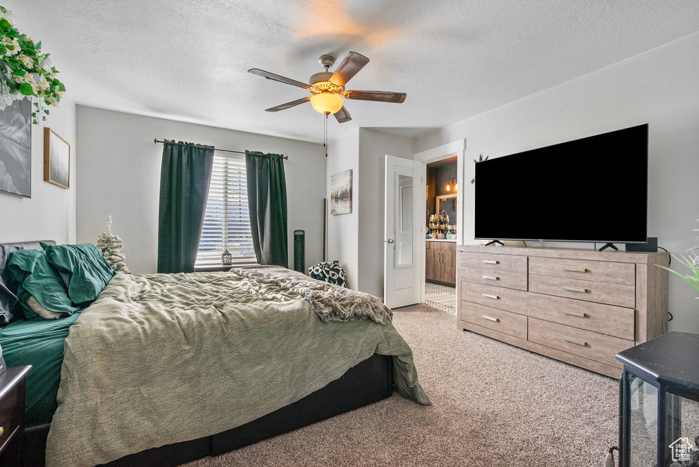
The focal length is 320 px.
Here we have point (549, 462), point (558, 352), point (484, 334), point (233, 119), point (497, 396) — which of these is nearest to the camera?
point (549, 462)

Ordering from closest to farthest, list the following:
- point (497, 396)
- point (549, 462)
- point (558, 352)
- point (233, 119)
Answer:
point (549, 462) → point (497, 396) → point (558, 352) → point (233, 119)

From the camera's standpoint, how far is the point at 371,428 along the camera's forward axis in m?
1.75

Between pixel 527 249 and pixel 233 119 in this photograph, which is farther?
pixel 233 119

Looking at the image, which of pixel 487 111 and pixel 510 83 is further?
pixel 487 111

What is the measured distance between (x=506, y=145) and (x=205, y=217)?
3.83 m

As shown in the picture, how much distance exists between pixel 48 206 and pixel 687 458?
4.22 m

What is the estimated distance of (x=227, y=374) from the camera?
154 centimetres

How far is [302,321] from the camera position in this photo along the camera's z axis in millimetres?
1769

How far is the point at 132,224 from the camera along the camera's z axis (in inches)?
155

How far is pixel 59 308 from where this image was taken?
1686 mm

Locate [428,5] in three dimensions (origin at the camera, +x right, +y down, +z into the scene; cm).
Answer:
(49, -142, 201)

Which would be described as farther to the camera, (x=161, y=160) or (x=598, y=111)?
(x=161, y=160)

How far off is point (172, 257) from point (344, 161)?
264 centimetres

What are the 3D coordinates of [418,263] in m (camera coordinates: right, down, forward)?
(1.00, 0.43, 4.64)

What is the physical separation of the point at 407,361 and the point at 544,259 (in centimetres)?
159

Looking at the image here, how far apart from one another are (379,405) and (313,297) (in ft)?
2.57

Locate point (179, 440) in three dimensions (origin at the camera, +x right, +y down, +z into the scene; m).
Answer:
(-0.75, 0.91, 1.42)

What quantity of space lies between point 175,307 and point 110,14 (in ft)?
6.35

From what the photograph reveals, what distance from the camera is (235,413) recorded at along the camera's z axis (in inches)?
60.4

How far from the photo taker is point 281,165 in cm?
475

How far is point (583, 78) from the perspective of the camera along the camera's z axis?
2865mm

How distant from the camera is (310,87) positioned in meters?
2.43
